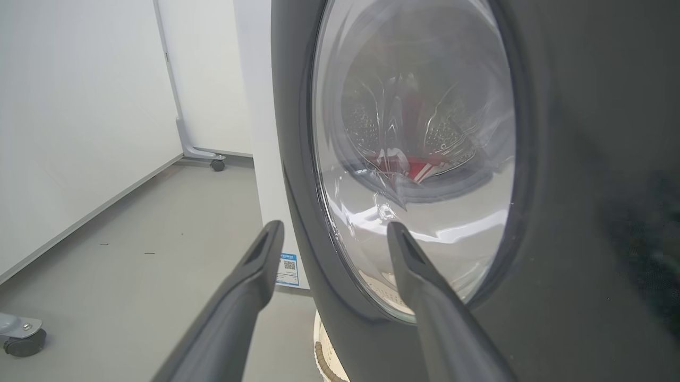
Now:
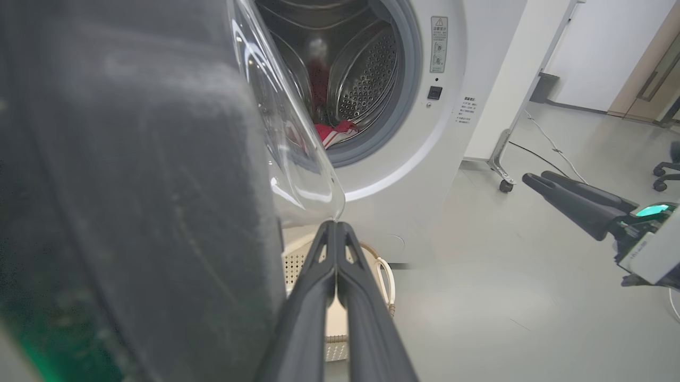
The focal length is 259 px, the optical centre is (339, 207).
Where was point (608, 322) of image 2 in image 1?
out of view
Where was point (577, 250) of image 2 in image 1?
out of view
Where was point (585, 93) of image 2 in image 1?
out of view
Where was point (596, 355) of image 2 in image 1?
out of view
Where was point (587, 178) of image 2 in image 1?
out of view
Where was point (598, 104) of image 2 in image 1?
out of view
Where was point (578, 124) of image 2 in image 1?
out of view
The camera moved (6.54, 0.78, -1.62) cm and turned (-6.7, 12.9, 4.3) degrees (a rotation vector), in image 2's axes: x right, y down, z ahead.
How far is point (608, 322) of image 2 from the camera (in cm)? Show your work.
In image 1: out of view, so can't triangulate
Depth by eye ≈ 66.7 cm
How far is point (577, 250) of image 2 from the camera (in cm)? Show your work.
In image 1: out of view, so can't triangulate
Depth by eye ≈ 89.9 cm
